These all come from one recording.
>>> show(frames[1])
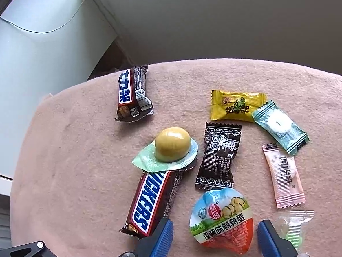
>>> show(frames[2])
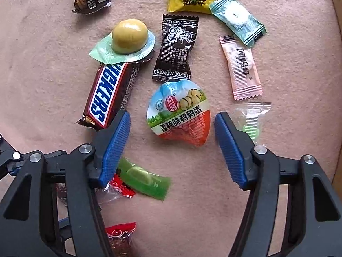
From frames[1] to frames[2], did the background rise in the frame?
yes
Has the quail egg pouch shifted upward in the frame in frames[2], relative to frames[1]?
yes
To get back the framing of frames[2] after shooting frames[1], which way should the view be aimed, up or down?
down
